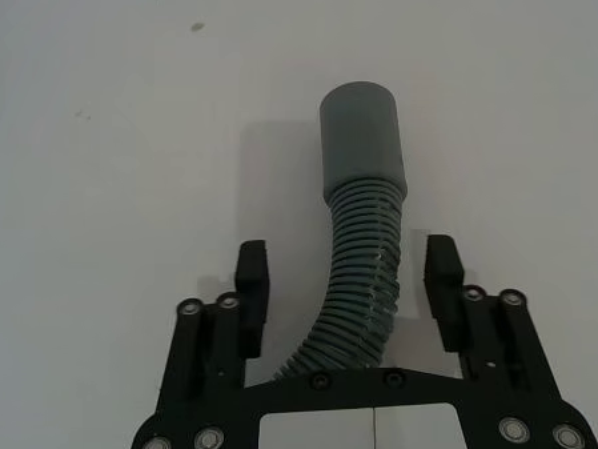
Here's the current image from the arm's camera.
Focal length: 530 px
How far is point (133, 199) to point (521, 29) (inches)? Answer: 7.1 inches
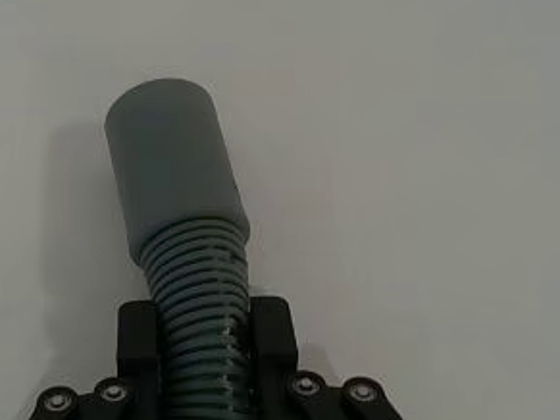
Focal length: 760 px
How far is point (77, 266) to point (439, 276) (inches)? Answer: 3.8 inches
